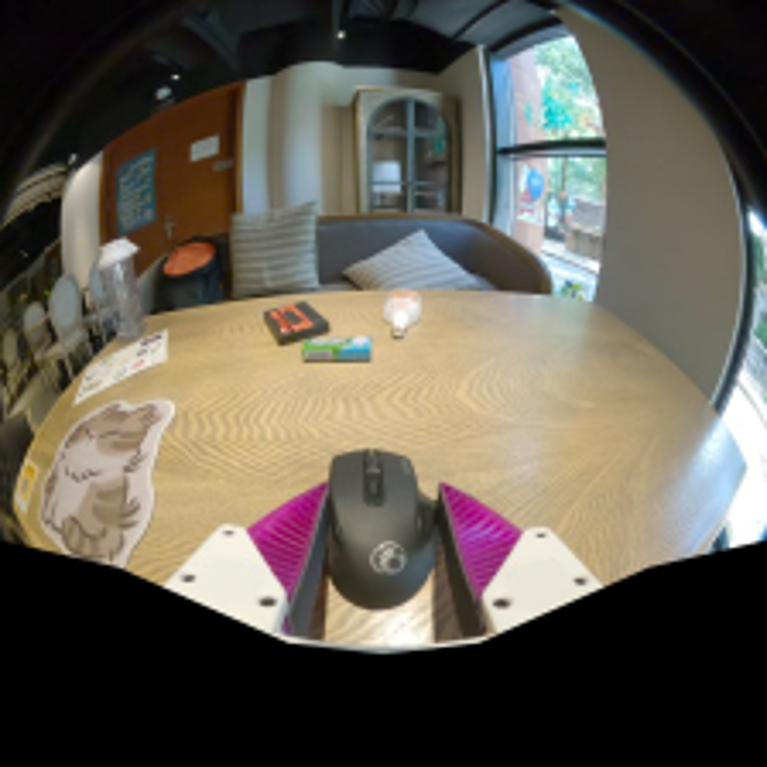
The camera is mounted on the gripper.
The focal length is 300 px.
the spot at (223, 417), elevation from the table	0.0in
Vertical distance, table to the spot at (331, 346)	0.8in
